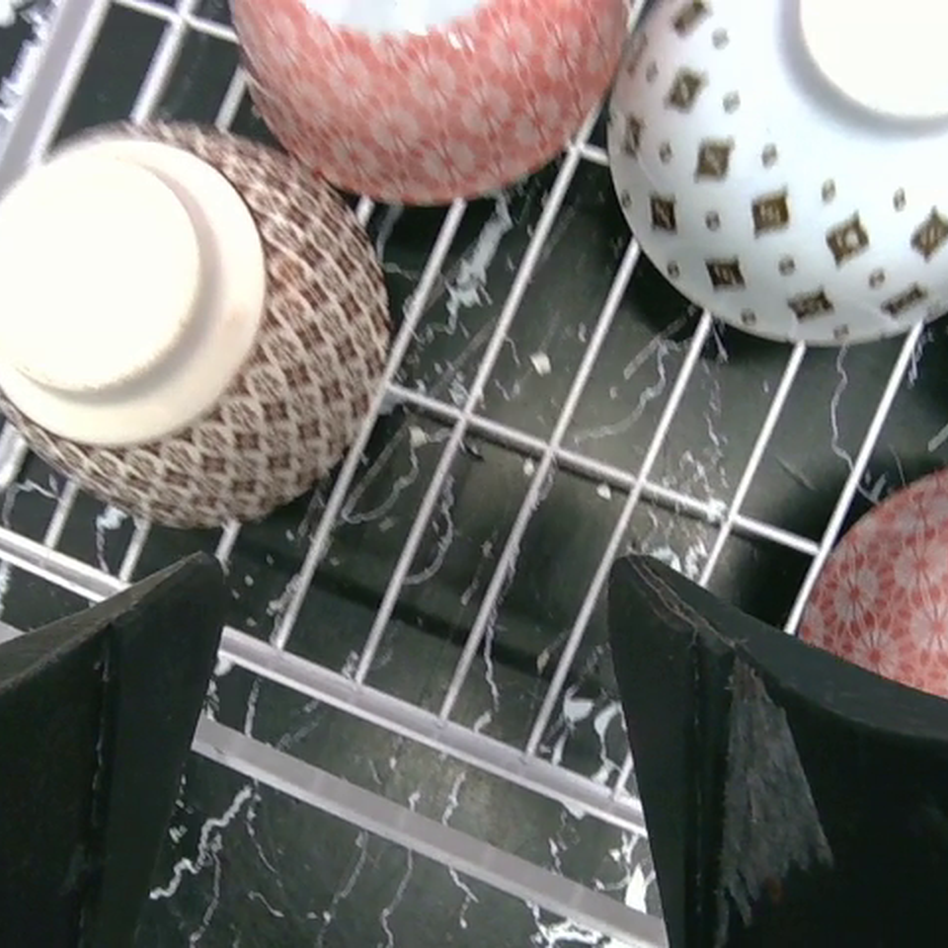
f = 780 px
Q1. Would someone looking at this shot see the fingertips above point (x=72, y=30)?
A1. no

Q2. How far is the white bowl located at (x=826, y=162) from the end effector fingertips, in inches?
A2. 4.9

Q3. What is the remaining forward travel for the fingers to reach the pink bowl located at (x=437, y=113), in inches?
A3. 4.4

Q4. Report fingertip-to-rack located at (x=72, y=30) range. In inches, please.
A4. 8.2

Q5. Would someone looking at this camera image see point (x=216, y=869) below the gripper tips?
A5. yes

